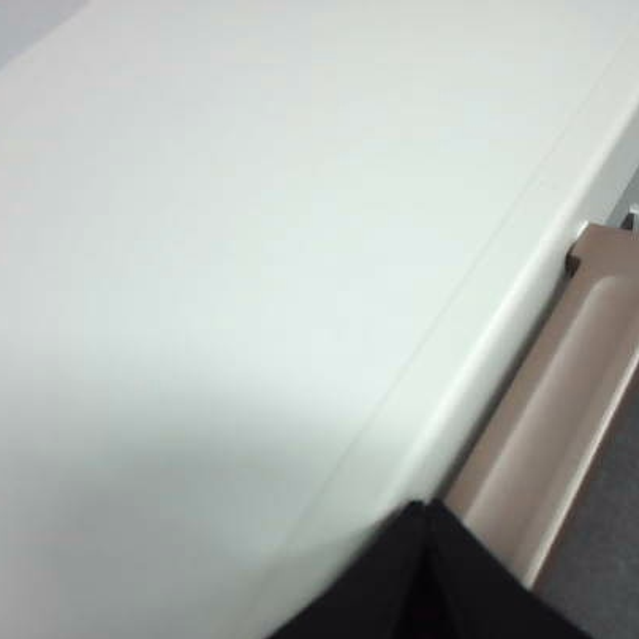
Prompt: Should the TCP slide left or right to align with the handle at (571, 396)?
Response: Right.

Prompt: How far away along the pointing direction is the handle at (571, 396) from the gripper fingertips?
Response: 3.7 centimeters.

